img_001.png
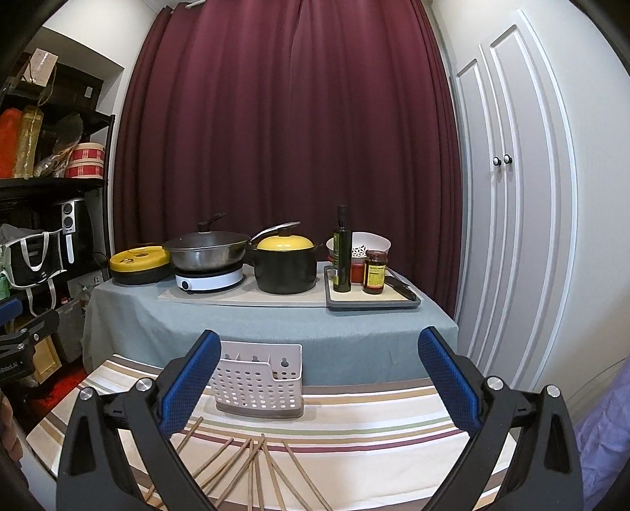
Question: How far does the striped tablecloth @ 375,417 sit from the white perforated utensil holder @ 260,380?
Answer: 9.7 in.

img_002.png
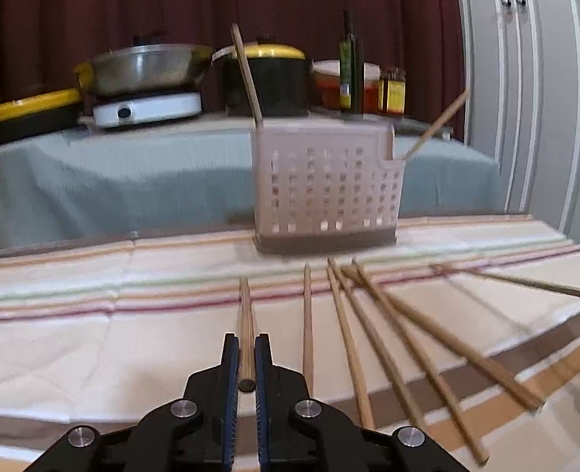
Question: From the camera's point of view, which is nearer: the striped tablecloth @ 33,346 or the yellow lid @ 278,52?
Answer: The striped tablecloth.

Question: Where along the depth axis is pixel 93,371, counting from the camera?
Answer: 7.9 in.

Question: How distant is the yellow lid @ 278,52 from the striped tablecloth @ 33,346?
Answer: 27.6 in.

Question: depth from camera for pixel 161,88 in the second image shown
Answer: 23.5 in.

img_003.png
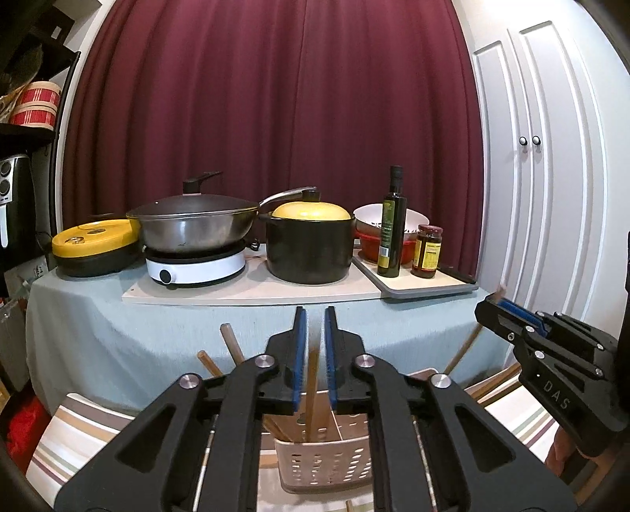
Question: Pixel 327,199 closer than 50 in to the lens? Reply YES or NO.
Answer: YES.

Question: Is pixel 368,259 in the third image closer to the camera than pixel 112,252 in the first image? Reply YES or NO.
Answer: YES.

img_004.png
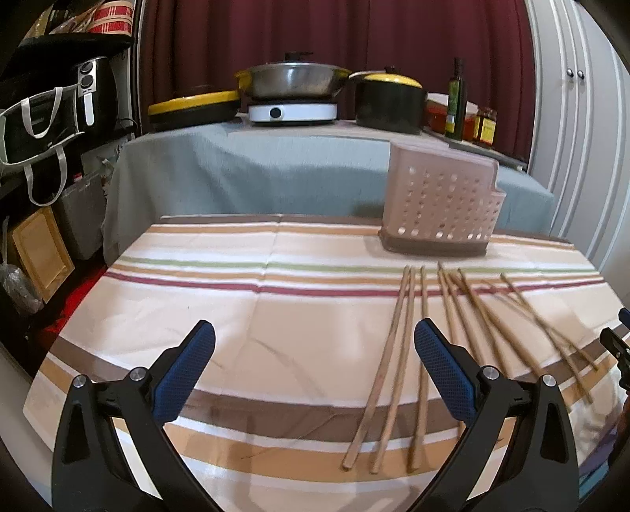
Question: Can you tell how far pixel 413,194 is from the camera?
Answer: 11.2 in.

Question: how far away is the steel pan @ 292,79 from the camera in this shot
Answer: 18.6 in.

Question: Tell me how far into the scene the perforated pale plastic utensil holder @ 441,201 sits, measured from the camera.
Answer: 11.2 in.

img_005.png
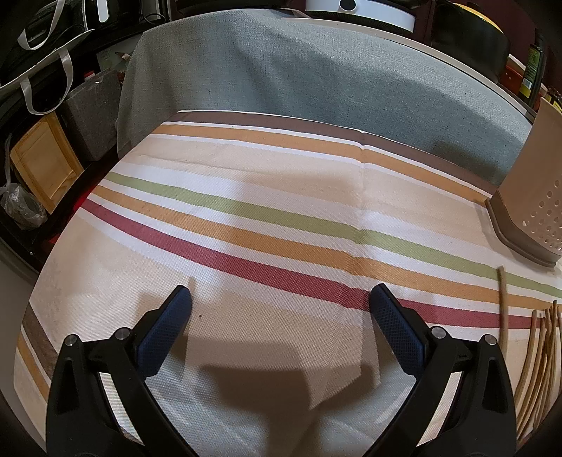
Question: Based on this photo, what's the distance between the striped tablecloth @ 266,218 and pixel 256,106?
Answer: 11.8 in.

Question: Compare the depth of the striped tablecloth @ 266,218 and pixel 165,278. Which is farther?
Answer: The striped tablecloth @ 266,218.

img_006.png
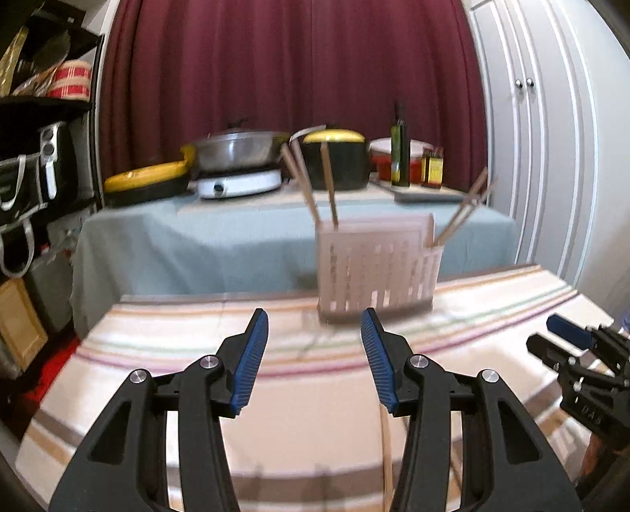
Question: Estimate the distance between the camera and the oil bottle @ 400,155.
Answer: 25.3 in.

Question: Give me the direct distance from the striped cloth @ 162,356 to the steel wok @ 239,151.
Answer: 19.2 in.

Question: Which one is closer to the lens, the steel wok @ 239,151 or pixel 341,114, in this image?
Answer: The steel wok @ 239,151.

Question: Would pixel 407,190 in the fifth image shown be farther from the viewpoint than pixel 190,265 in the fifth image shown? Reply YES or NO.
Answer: YES.

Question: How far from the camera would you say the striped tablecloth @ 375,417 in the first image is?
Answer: 16.0 in.

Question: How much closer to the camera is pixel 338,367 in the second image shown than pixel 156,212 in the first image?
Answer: 34.0 in.

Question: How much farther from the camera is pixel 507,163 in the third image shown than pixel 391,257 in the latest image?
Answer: 16.7 in.

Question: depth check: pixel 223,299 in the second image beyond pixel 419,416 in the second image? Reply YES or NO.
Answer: YES.

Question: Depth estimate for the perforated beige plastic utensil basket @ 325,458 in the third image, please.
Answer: 6.5 in.

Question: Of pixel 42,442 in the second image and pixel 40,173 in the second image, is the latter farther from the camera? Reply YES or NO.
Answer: YES.

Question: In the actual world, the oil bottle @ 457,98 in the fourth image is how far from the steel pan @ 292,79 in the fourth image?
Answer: 18.2 in.

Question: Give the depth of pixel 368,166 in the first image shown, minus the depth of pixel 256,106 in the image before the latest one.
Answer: 27.5 in.

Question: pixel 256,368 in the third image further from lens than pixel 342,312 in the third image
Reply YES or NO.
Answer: NO.

